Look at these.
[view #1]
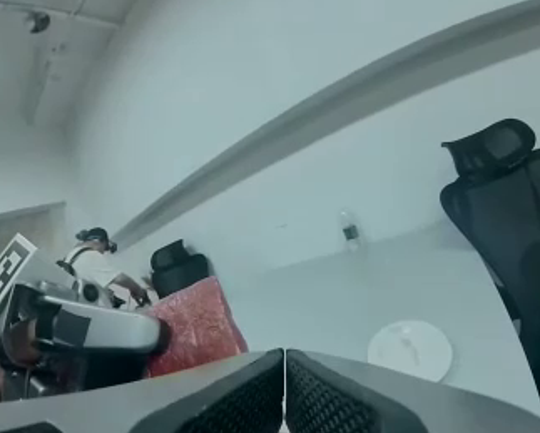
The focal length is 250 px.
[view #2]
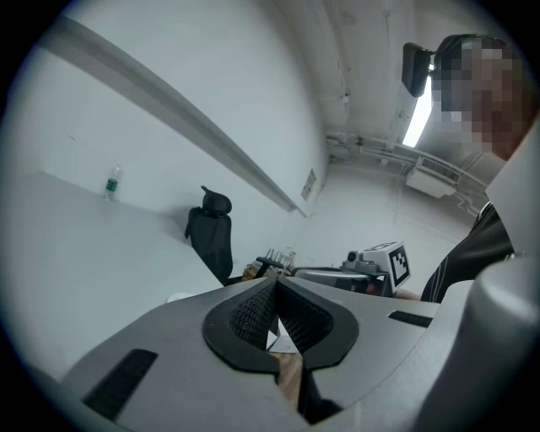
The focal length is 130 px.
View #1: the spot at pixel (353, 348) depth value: 41.1 centimetres
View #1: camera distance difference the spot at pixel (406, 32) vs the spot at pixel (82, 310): 62.9 centimetres
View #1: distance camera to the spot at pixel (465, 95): 81.3 centimetres
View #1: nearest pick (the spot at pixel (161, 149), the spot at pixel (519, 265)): the spot at pixel (519, 265)
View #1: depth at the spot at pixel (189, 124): 141.8 centimetres
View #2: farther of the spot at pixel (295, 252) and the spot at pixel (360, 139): the spot at pixel (295, 252)
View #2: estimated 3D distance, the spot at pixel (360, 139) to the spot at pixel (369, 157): 93.7 centimetres
